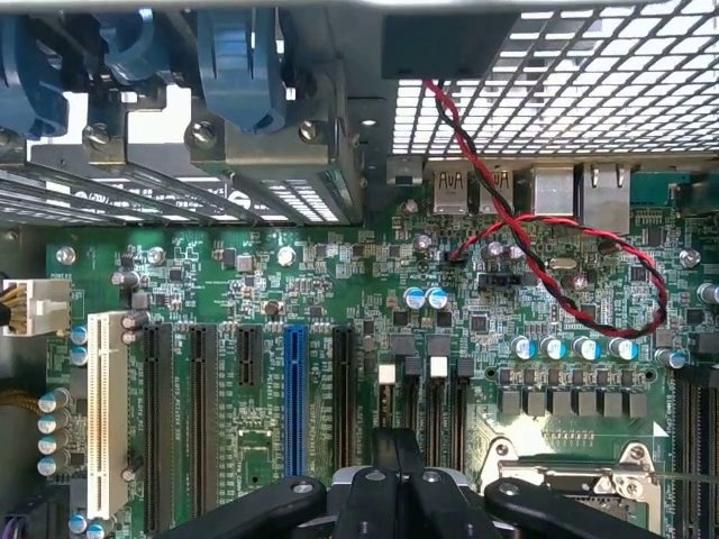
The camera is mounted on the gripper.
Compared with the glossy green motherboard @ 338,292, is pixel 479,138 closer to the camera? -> yes
